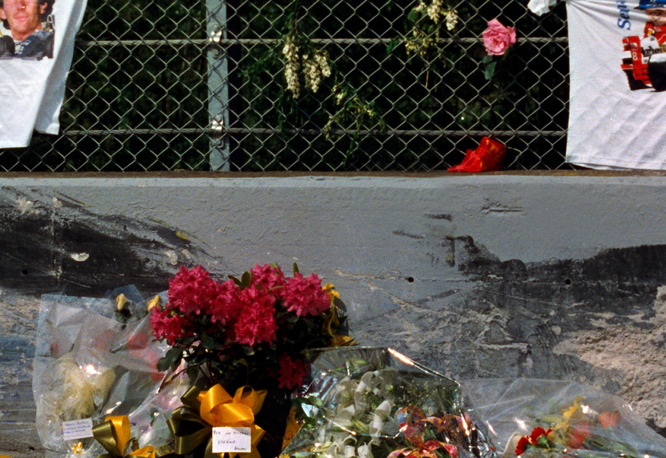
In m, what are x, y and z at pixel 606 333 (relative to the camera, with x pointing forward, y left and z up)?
(10.32, -1.10, -0.42)

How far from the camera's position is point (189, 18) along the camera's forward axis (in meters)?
11.2

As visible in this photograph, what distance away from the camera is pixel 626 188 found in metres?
10.2

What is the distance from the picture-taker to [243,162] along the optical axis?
11260 millimetres

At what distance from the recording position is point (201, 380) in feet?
34.1

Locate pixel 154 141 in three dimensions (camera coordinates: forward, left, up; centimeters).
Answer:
(1139, 79, 39)

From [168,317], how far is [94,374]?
524 millimetres

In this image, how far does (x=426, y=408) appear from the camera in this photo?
32.6ft

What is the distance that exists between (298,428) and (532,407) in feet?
3.02

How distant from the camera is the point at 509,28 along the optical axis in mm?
10707

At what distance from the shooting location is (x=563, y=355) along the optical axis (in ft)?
34.1

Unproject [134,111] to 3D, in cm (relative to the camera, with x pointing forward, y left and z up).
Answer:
(1138, 87, 52)

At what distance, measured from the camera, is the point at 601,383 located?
34.0ft

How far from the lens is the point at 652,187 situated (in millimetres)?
10183

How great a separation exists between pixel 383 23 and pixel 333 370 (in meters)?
1.70

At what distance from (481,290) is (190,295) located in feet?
4.03

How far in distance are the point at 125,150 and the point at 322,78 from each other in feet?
3.37

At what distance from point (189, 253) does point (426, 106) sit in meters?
1.19
